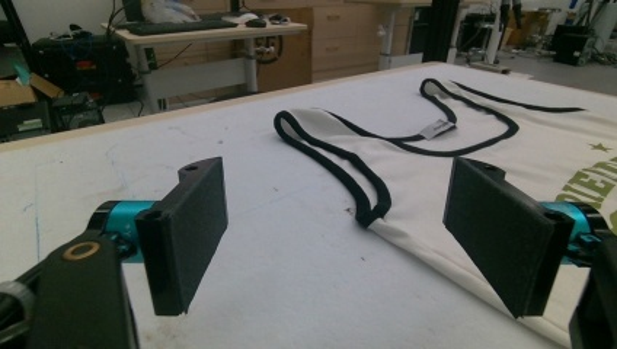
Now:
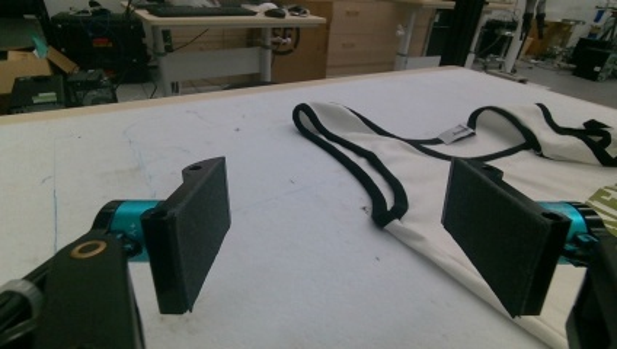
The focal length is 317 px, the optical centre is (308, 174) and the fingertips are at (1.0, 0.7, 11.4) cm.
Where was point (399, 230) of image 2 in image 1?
[382, 228]
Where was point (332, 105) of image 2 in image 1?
[313, 110]
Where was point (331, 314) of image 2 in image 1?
[318, 318]
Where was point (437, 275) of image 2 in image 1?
[421, 270]
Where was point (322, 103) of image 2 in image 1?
[302, 110]
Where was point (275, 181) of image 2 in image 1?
[259, 190]
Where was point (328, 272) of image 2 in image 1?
[314, 276]
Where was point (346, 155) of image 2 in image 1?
[328, 159]
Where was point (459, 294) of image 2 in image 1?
[444, 287]
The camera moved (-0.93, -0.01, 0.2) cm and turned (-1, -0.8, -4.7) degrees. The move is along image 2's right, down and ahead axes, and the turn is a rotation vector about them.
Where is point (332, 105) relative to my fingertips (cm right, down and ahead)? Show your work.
Match in image 1: (313, 110)
Lens distortion: small
Without the rotation = (313, 110) rotated by (1, 0.8, 4.7) degrees = (323, 105)
Shift in x = 323 - 332 = -9 px, too small to triangulate
Estimated depth ≈ 33.2 cm
Right of the camera = (x - centre x) * depth / focal length = (332 - 308) * 33.2 / 317 = 2.5 cm
Down from the camera = (y - centre y) * depth / focal length = (105 - 174) * 33.2 / 317 = -7.2 cm
Offset = (right, down, depth) - fingertips = (2.5, -7.2, 33.2) - (1.0, 0.7, 11.4) = (1.5, -7.9, 21.8) cm
Between the fingers? no
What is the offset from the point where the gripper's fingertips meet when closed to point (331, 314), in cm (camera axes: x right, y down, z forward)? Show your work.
Match in image 1: (318, 318)
Lens distortion: small
Without the rotation = (318, 318) rotated by (1, 0.8, 4.7) degrees = (311, 312)
Shift in x = 311 - 331 = -20 px
Pixels from centre = 311 - 308 = 3 px
Depth = (focal length * move right - pixels from centre * move ahead) / shift = (317 * (-0.93) - 3 * 0.2) / (-20) = (-294.81 - 0.6) / (-20) = -295.41 / (-20) = 14.8 cm
Right of the camera = (x - centre x) * depth / focal length = (331 - 308) * 14.8 / 317 = 1.1 cm
Down from the camera = (y - centre y) * depth / focal length = (314 - 174) * 14.8 / 317 = 6.5 cm
Offset = (right, down, depth) - fingertips = (1.1, 6.5, 14.8) - (1.0, 0.7, 11.4) = (0.1, 5.8, 3.4) cm
Between the fingers? no
